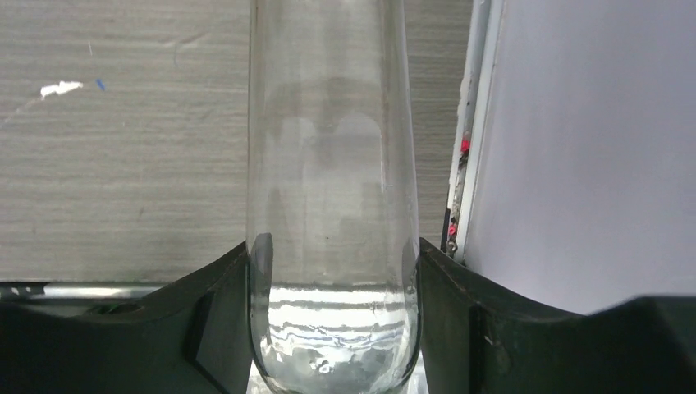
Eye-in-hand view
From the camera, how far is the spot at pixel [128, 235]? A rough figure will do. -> 28 cm
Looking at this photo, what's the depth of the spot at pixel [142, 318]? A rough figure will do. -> 6 cm
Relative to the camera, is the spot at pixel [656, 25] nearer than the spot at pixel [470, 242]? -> yes
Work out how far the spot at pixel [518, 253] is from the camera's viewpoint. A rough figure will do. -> 25 cm
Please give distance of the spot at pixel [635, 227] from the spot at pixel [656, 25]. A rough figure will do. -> 9 cm
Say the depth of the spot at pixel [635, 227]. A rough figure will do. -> 16 cm
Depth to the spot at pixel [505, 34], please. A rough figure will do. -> 25 cm
